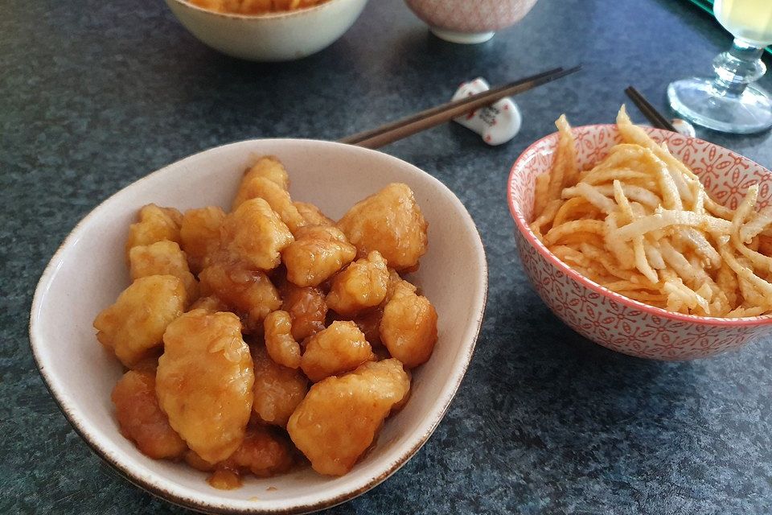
Checking: how far is the bowl foot near column 461, row 36 from my camera right now? I need it in inches. Return JSON.
Answer: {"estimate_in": 23.0}
Determine whether the shredded potato strip near column 673, row 220 is located at a distance greater than 20 inches from the camera. Return JSON.
Answer: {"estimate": false}
From the camera, how far is the fried chicken piece near column 207, row 382? I need it in inches. Return JSON.
Answer: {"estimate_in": 12.1}
Depth estimate for the white chopstick rest near column 490, row 116, please. I need it in inches. Return JSON.
Answer: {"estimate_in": 19.5}
distance the shredded potato strip near column 673, row 220 and the fried chicken piece near column 207, row 382
I need it in inches. Return JSON.
Answer: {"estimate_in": 8.4}
Determine the distance from the bowl foot near column 461, row 36 to the point at column 408, row 59. I need it in inches. Return JSON.
Answer: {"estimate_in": 1.7}
Is the wooden chopstick near column 449, row 111 more in the foreground than the point at column 292, row 321? Return JSON.
Answer: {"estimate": false}
The point at column 714, row 116 vs the point at column 743, row 422: how much deeper into the scene is the first? I need it in inches. Return JSON.
Answer: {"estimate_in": 6.4}
